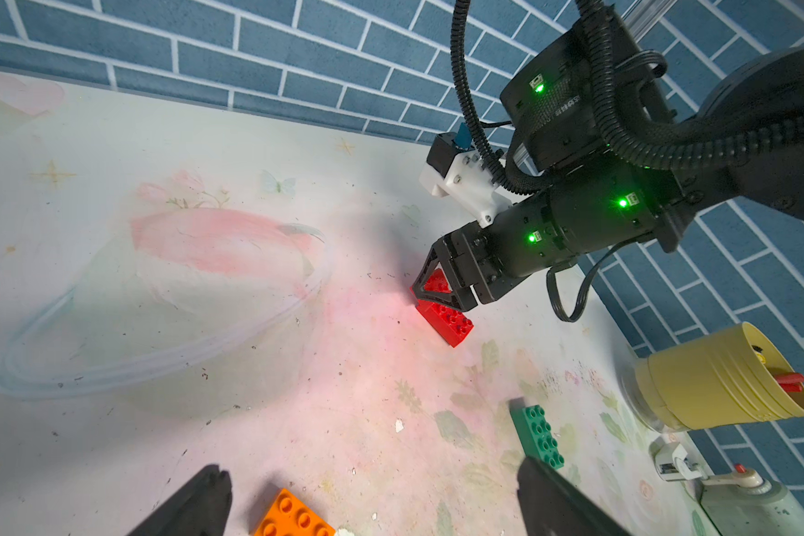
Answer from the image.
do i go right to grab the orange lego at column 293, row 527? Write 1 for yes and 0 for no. 0
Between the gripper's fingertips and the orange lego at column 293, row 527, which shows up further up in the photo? In the photo, the gripper's fingertips appear further up.
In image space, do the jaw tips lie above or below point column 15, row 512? In the photo, the jaw tips are above point column 15, row 512.
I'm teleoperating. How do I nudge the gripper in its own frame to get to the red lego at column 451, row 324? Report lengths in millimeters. The hand-frame displacement from the fingertips to the red lego at column 451, row 324 is 88 millimetres to the right, 97 millimetres down and 230 millimetres forward.
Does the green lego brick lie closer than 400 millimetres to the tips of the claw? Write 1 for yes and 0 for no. 1
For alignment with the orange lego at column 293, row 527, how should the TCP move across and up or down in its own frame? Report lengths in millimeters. Go 54 millimetres to the left and 139 millimetres down.
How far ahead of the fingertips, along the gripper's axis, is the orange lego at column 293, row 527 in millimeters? Estimated 56 millimetres.
